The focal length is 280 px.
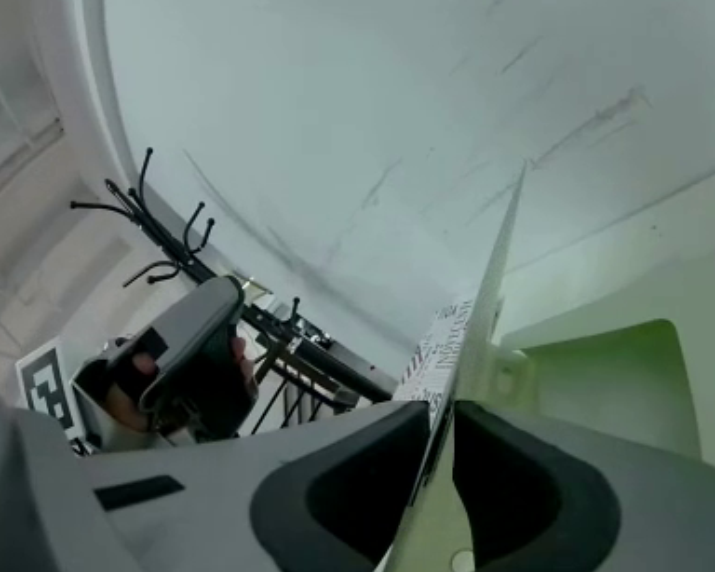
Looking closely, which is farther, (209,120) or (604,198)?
(209,120)

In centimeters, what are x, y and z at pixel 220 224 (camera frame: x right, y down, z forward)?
(-55.9, -23.7, 112.9)

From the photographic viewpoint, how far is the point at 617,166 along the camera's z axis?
0.226 metres

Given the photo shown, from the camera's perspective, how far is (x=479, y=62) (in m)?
0.248

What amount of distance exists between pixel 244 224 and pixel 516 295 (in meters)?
0.901

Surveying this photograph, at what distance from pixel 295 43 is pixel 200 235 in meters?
1.294

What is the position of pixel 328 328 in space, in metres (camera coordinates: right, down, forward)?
(-0.139, 0.202, 1.365)

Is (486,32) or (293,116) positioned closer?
(486,32)

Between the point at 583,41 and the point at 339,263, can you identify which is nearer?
the point at 583,41

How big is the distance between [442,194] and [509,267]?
182 millimetres

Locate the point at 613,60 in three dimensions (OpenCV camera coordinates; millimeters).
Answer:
(243, -232, 154)

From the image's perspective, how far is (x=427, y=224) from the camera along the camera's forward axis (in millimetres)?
500

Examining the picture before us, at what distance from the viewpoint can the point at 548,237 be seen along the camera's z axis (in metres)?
0.362

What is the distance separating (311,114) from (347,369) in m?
0.694

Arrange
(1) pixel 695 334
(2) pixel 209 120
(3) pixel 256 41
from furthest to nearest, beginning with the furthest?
1. (2) pixel 209 120
2. (3) pixel 256 41
3. (1) pixel 695 334

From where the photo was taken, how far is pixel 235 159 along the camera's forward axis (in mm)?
708

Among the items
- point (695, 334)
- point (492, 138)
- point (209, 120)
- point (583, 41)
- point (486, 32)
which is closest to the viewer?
point (695, 334)

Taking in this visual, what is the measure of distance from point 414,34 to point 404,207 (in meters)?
0.287

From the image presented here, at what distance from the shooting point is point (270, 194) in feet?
2.417

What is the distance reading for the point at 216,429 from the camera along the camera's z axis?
0.215 metres

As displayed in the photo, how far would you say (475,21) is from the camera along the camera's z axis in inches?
8.46

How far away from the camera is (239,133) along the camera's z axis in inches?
24.28

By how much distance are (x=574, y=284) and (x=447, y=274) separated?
0.291 metres
